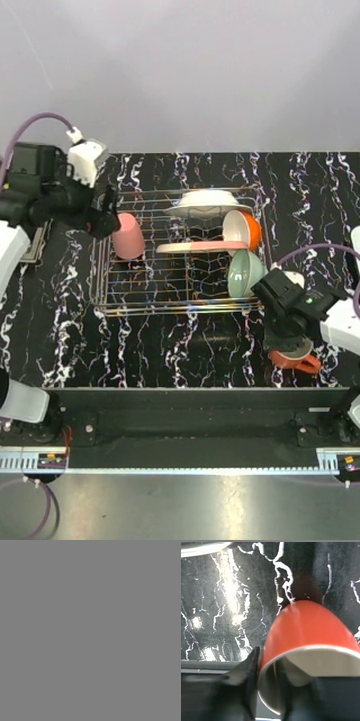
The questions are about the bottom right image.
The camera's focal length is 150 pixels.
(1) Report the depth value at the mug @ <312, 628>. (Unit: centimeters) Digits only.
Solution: 10.7
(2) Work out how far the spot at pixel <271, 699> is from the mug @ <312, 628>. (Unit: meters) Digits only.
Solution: 0.066
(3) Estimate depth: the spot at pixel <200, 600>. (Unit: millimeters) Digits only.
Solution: 184
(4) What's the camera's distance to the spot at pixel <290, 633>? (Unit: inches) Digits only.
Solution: 4.3
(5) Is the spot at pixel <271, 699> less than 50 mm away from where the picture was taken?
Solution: No.
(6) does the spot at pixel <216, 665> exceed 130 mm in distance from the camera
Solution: Yes.
